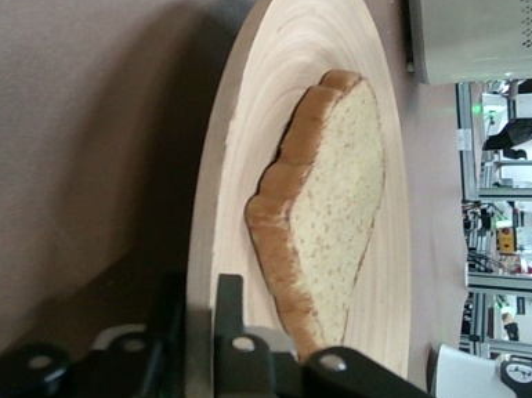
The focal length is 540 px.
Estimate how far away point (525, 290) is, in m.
1.439
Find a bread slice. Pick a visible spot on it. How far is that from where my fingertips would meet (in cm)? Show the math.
Where the fingertips would meet: pixel (202, 326), depth: about 16.4 cm
Bread slice: pixel (310, 213), depth: about 24.4 cm
Forward = object depth - fingertip depth = 24.4 - 16.4 = 8.0 cm
Right of the fingertips: about 4.4 cm
Down from the fingertips: about -2.1 cm
Distance = sqrt(forward^2 + right^2 + down^2) = sqrt(8.0^2 + 4.4^2 + (-2.1)^2) = 9.4 cm
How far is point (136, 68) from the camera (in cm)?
19.1
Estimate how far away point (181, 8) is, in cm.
21.9
